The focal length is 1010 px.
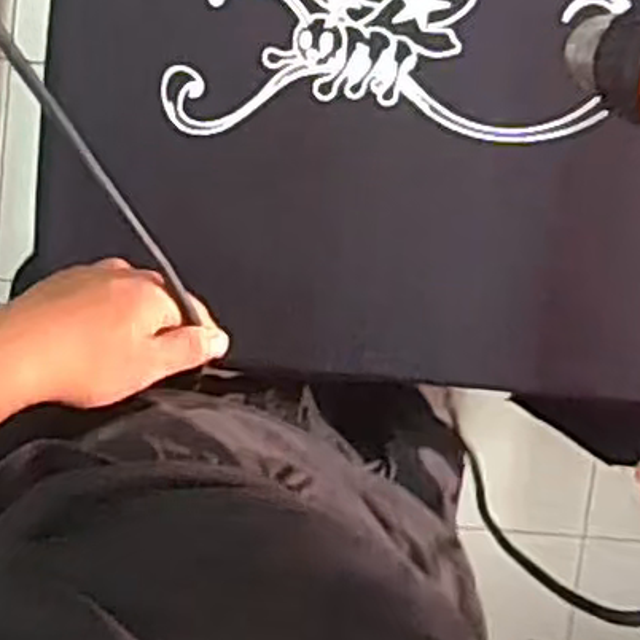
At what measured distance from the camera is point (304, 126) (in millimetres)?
602

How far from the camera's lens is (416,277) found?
0.636m

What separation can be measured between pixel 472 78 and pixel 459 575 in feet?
0.967

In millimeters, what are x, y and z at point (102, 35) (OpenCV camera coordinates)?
(-124, -162, 564)

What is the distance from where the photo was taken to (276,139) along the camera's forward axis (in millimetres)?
600

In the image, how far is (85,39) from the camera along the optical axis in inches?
22.14

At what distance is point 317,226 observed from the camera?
61.6 centimetres

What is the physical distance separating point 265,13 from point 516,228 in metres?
0.199

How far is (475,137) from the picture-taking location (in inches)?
24.64

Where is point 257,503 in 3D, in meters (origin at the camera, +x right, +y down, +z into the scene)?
(-0.029, 0.082, 0.452)

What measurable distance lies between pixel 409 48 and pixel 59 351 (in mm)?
288

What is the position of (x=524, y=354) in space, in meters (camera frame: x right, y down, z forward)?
(0.122, 0.021, 0.652)

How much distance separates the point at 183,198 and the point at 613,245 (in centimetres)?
26.2

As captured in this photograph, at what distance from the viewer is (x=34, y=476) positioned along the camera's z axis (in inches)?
17.11

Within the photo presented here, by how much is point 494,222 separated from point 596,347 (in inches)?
3.98

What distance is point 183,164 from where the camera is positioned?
588 millimetres

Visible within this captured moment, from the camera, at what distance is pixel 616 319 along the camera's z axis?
66.1 centimetres

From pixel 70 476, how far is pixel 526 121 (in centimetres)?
35.1
